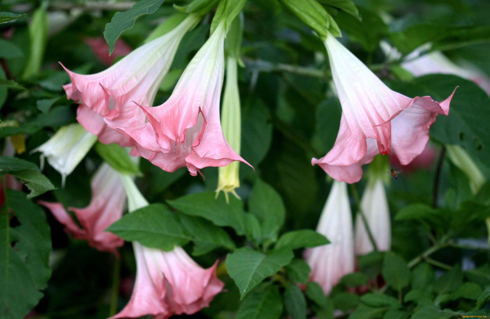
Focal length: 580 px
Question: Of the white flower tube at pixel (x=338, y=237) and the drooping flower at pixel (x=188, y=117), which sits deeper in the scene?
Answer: The white flower tube sits farther back.

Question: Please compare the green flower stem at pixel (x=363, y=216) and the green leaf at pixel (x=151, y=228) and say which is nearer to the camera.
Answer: The green leaf, it seems.

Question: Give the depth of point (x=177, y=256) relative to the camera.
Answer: 29 inches or so.

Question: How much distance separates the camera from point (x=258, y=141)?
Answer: Roughly 33 inches from the viewpoint.

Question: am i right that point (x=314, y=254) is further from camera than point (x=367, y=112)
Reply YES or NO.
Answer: YES.

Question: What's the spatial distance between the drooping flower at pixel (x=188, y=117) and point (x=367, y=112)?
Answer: Straight line: 7 inches.

